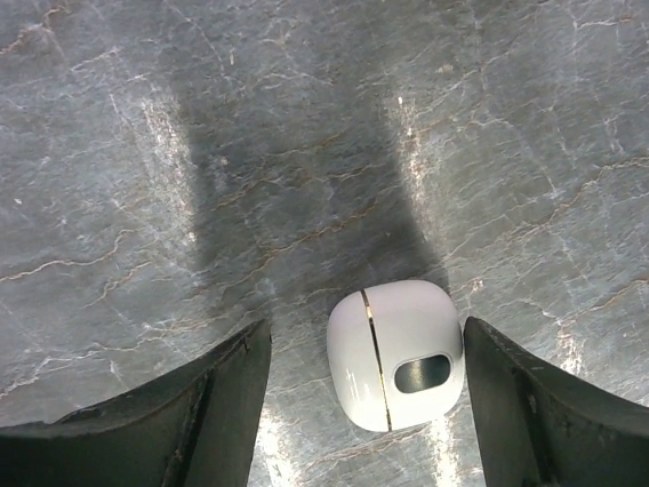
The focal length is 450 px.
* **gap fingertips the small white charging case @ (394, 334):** 1.4 cm
